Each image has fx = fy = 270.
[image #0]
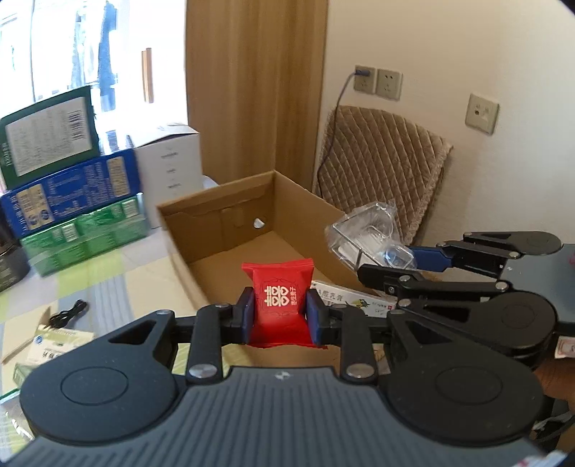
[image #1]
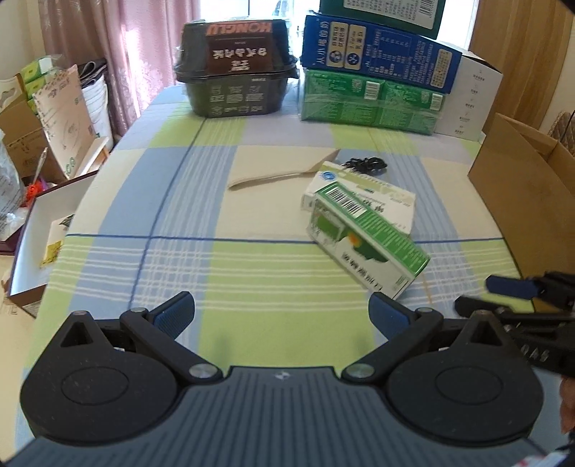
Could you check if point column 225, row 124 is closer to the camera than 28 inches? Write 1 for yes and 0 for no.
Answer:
1
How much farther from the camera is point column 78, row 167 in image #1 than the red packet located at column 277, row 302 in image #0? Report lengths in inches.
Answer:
28.0
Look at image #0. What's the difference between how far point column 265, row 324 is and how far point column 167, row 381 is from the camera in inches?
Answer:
2.9
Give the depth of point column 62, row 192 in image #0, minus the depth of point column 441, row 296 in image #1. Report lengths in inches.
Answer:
4.2
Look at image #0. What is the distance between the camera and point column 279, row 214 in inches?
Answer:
19.3
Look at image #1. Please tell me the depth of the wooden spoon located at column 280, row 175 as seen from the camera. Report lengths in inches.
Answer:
13.0
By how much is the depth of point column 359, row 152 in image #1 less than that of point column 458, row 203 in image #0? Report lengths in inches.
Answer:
10.1
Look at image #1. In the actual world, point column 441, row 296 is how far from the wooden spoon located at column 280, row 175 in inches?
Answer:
9.2
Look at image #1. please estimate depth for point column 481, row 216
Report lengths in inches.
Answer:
12.2
